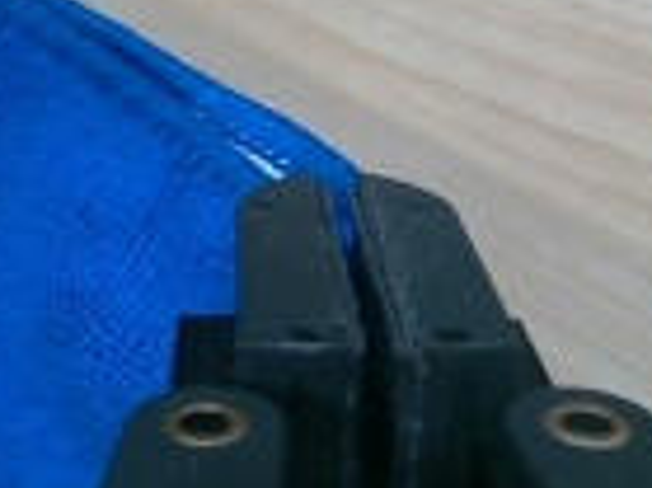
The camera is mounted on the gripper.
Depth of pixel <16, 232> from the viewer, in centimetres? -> 13 centimetres
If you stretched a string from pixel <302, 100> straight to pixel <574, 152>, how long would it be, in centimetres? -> 6 centimetres
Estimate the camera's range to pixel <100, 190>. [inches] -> 5 inches
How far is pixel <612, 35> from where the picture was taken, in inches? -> 9 inches
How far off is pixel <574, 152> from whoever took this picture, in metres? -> 0.22 metres
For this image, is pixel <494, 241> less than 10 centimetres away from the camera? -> no
